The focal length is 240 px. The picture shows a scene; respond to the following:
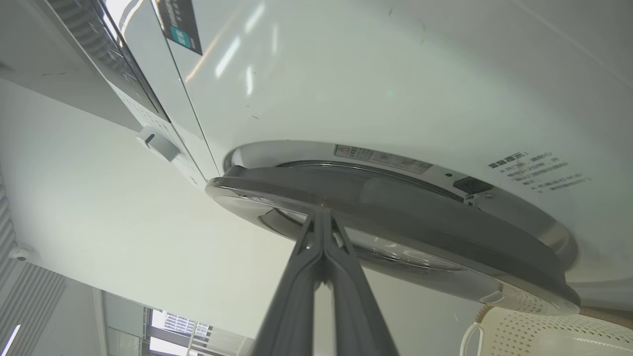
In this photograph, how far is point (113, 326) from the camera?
53.60 inches

